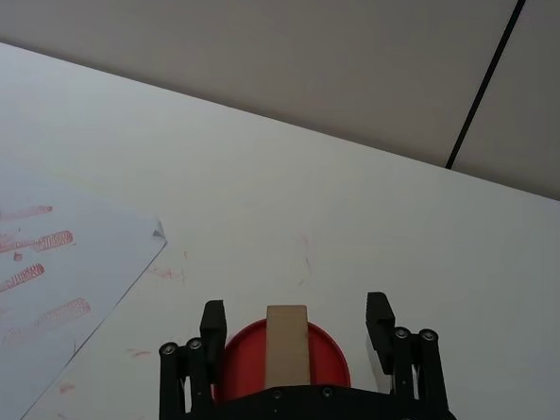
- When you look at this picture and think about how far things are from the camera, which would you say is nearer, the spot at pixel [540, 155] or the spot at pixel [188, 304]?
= spot at pixel [188, 304]
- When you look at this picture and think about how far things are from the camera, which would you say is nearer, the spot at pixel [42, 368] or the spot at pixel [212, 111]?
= spot at pixel [42, 368]
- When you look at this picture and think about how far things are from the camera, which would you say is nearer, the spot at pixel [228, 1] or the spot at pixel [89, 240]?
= spot at pixel [89, 240]
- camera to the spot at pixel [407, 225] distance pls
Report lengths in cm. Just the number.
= 25.7
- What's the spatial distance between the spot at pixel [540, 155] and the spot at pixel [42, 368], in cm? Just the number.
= 34.2
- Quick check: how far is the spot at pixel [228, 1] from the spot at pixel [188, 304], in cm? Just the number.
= 24.5
